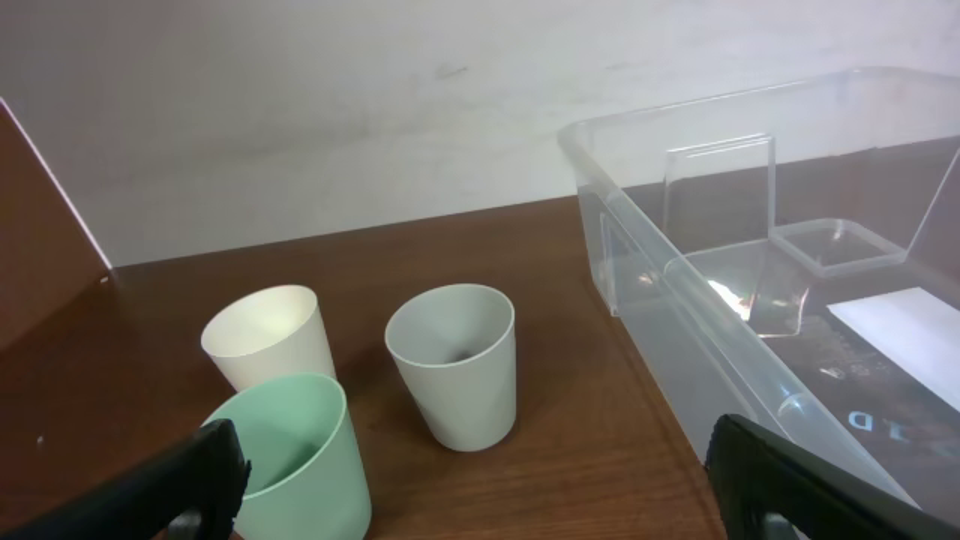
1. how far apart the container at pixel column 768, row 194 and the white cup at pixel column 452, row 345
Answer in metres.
0.314
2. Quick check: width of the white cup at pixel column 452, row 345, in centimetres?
6.5
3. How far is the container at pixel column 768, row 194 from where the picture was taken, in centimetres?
42.8
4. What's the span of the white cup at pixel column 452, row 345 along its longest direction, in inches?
3.9
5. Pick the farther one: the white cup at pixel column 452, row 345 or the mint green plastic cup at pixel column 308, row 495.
white cup
